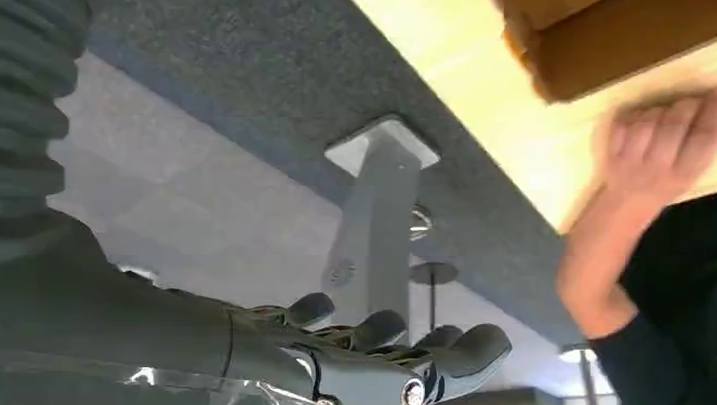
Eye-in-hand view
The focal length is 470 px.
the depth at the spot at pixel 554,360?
About 396.1cm
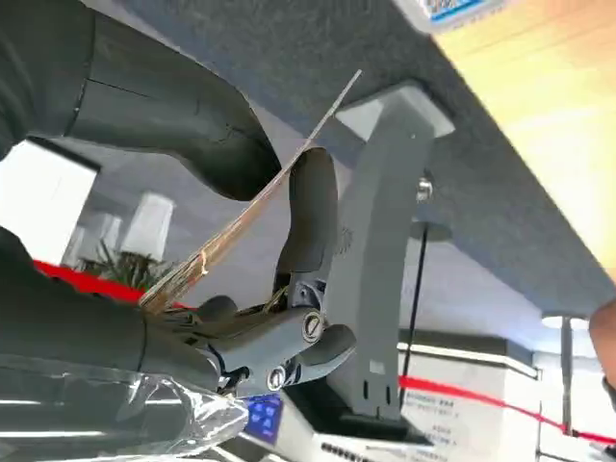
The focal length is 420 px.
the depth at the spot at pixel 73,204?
About 229.1cm
